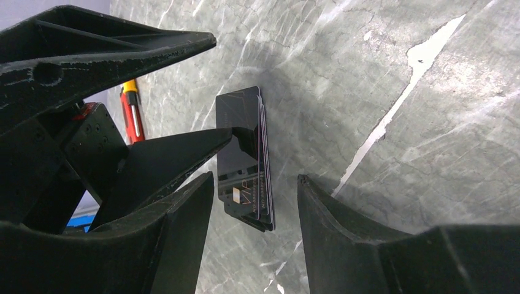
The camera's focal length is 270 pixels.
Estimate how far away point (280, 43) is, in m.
0.156
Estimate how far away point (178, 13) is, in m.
0.254
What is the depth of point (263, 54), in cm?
16.8
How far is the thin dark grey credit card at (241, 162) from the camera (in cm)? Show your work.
Real span ≈ 9.7 cm
Opposite edges: (235, 91), (247, 222)
Span in the image = √((247 - 235)² + (222 - 91)²) = 132 px
Depth = focal length · real span / span in the image = 270 · 9.7 / 132 = 19.8 cm
